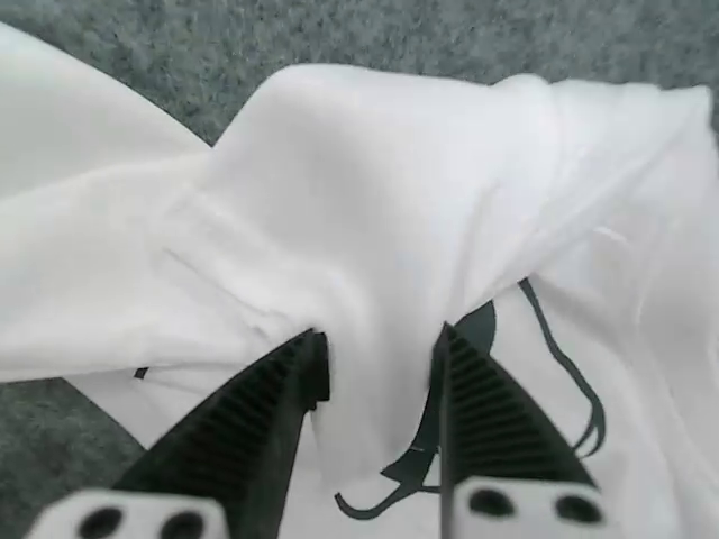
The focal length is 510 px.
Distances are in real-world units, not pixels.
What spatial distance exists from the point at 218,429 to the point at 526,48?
12.0cm

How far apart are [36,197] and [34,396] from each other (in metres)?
0.075

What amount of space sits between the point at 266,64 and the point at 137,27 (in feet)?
0.111

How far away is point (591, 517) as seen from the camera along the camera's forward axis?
0.073m

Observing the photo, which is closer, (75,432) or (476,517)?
(476,517)

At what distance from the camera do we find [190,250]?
0.466 feet

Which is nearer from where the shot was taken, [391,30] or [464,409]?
[464,409]

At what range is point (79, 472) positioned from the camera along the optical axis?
18.1cm

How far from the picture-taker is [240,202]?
5.49 inches

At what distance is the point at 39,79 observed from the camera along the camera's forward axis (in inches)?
5.15

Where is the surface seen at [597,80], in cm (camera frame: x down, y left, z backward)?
(-5.0, -6.6, -13.9)

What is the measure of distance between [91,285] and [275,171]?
0.060 m

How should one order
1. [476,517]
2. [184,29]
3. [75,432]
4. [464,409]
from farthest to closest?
1. [75,432]
2. [184,29]
3. [464,409]
4. [476,517]

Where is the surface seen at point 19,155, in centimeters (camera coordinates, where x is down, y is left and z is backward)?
(-2.8, 8.7, -13.3)

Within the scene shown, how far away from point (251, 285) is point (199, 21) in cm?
7.0

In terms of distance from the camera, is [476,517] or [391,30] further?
[391,30]

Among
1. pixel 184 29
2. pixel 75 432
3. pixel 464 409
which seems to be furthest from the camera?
pixel 75 432

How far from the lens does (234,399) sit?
0.103m

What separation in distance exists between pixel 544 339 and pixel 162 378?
0.116 meters

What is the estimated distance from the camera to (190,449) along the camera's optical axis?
89 mm

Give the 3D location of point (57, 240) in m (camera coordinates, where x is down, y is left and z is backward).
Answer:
(-0.006, 0.079, -0.137)

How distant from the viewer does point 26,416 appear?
0.173m

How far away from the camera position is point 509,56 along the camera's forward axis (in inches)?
5.37
